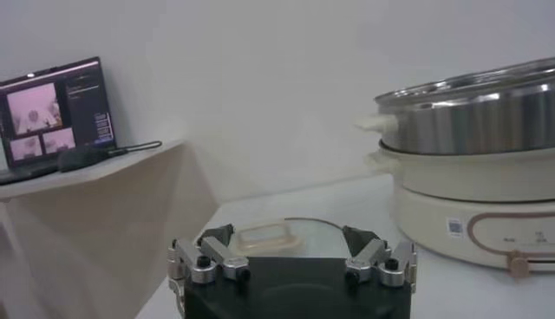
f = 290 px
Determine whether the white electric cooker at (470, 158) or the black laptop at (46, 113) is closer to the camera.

The white electric cooker

